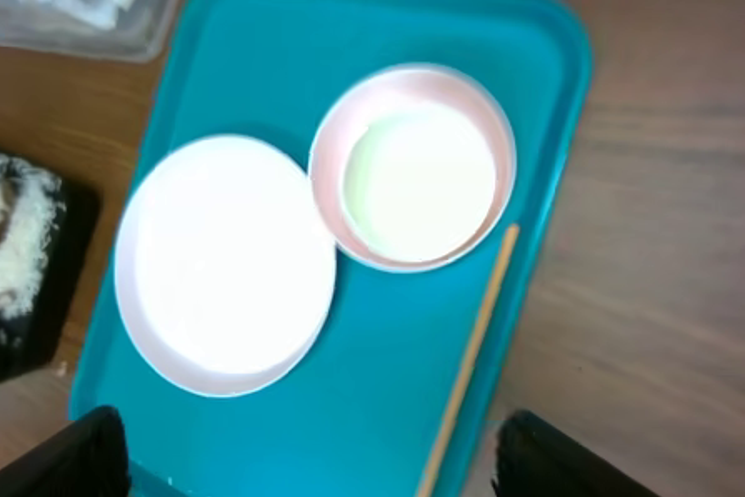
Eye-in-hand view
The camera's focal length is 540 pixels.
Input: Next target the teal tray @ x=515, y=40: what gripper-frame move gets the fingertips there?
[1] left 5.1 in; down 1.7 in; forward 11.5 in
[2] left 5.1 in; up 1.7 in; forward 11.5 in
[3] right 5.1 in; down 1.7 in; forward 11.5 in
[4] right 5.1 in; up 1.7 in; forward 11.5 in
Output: 4
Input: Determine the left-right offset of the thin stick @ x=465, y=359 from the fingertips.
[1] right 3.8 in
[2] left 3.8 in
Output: 1
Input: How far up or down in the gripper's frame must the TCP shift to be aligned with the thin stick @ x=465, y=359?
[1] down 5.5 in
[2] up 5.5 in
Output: 1
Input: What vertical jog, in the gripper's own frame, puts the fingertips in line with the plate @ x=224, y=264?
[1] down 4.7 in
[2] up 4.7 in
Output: 1
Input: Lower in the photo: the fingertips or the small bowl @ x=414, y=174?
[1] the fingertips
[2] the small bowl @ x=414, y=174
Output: 1
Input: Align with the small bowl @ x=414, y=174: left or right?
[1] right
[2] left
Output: 1
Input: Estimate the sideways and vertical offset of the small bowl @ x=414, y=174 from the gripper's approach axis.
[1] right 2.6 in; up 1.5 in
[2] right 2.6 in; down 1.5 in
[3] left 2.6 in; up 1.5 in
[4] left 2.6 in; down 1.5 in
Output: 2
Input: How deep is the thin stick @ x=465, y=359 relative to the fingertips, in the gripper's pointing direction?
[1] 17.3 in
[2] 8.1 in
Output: 2
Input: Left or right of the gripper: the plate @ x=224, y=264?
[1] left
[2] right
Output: 1
